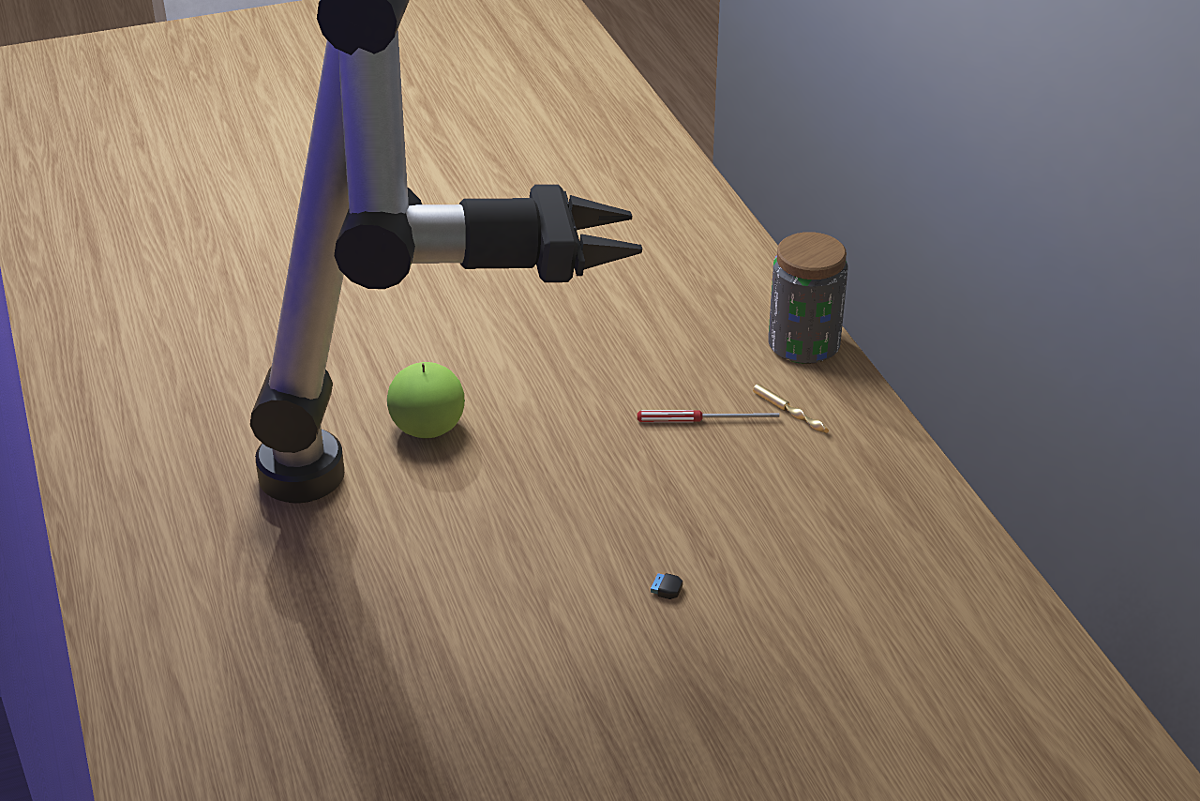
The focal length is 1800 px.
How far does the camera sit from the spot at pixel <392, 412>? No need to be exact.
1.8 m

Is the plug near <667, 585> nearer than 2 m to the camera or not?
Yes

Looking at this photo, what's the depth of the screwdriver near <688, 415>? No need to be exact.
1.9 m

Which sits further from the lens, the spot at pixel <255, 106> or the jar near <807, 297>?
The spot at pixel <255, 106>

